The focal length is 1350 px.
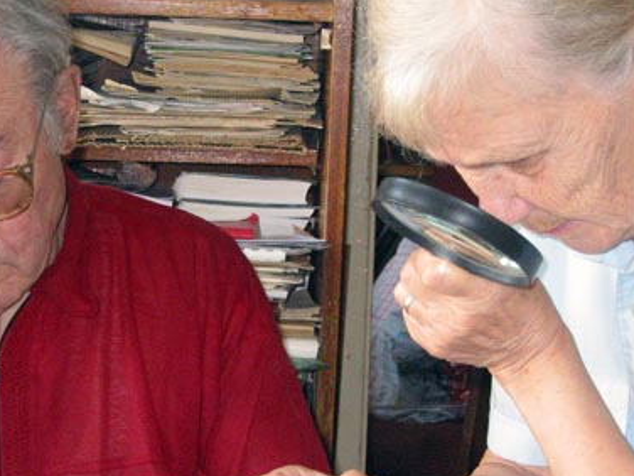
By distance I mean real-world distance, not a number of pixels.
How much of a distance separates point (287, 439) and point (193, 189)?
97cm

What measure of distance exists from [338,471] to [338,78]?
86cm

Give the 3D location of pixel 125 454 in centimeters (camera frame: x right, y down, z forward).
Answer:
(-25, 28, 175)

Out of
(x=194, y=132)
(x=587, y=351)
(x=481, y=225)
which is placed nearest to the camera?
(x=481, y=225)

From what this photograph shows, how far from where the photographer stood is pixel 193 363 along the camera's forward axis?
70.9 inches

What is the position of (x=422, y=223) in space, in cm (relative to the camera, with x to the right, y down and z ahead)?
(9, -1, 121)

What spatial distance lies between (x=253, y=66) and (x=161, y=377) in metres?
0.98

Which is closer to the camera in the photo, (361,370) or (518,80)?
(518,80)

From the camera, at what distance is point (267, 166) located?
286 cm

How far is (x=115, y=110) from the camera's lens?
8.48ft

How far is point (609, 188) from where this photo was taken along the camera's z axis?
127 centimetres

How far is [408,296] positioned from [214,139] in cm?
132

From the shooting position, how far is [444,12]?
1.22 m

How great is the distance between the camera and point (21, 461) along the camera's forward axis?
1700mm

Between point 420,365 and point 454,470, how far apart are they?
248mm

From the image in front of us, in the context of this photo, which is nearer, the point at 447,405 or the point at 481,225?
the point at 481,225

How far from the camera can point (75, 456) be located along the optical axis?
5.67ft

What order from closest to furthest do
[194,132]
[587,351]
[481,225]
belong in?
[481,225] → [587,351] → [194,132]

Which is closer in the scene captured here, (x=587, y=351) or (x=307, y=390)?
(x=587, y=351)

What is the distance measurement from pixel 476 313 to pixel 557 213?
12 centimetres

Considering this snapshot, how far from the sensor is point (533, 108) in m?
1.21

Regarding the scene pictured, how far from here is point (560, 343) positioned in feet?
4.26

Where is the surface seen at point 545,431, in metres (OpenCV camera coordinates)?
(0.21, 0.18, 1.28)
